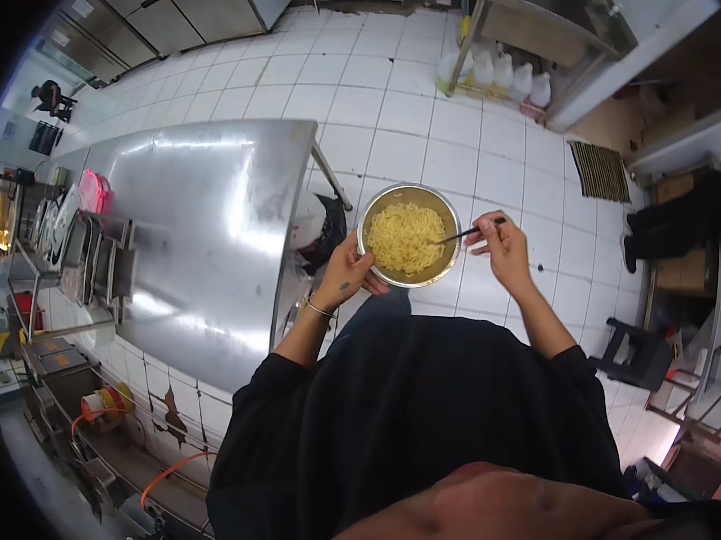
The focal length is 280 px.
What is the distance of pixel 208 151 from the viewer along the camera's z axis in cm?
61.0

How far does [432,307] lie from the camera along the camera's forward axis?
4.220 ft

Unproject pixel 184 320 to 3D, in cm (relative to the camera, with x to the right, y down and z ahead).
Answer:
(-47.7, 13.5, 62.7)

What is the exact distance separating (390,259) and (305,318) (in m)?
0.185

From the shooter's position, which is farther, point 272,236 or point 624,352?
point 624,352

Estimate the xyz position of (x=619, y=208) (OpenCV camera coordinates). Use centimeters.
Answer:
(170.2, -41.4, 119.0)

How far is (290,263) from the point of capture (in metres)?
0.984

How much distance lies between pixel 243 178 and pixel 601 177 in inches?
79.56

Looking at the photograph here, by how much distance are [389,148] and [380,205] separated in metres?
1.073

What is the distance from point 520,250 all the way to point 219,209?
2.105ft

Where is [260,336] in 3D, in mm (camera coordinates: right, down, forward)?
(-230, 149, 589)

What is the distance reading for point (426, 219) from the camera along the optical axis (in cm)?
47.3

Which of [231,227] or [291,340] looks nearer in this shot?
[291,340]

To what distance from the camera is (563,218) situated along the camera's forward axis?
1.286 metres

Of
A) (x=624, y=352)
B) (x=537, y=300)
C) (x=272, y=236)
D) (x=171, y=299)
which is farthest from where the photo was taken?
(x=624, y=352)

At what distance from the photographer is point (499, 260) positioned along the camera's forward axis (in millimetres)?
356

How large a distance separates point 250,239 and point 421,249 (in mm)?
375

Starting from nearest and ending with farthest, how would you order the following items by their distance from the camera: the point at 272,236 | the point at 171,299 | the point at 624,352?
the point at 272,236 < the point at 171,299 < the point at 624,352

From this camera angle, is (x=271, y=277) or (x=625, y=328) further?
(x=625, y=328)

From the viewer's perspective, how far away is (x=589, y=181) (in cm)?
124.9

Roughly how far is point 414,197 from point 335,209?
767 millimetres

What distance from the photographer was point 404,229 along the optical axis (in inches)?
18.63

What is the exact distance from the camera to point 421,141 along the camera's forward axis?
1.395 meters
